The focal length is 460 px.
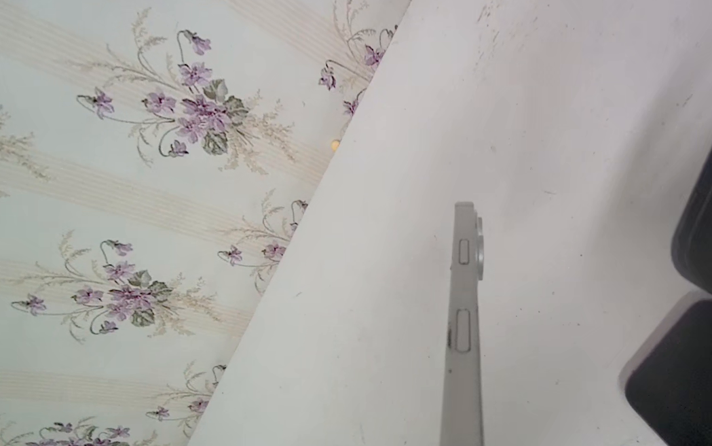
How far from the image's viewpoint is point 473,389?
0.287 ft

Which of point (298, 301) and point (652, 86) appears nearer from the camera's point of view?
point (652, 86)

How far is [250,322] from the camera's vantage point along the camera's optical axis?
589mm

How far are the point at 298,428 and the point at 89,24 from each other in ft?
1.22

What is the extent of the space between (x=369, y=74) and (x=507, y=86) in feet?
0.68

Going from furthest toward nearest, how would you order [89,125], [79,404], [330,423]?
[79,404], [89,125], [330,423]

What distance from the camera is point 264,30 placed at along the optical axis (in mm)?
481

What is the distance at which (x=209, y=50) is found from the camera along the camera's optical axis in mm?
477

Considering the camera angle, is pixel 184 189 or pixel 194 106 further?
pixel 184 189

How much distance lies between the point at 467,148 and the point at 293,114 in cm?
22.0

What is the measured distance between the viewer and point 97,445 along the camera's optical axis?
0.65 meters

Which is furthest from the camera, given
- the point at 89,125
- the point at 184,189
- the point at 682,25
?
the point at 184,189

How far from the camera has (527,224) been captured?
0.31m

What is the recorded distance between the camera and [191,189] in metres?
0.53

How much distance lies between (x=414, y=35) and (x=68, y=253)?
0.39 meters

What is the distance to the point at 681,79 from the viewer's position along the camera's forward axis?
0.24 meters

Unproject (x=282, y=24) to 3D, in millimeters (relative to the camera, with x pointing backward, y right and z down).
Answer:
(-482, -62, -174)

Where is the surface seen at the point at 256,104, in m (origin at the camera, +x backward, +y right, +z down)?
(-0.509, -0.092, -0.108)

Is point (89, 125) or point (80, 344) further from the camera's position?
point (80, 344)

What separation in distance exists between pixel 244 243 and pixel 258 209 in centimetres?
4.3

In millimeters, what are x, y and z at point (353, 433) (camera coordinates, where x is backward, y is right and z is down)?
(-406, -1, 176)

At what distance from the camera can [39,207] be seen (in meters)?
0.50

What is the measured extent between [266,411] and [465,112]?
36.7 centimetres
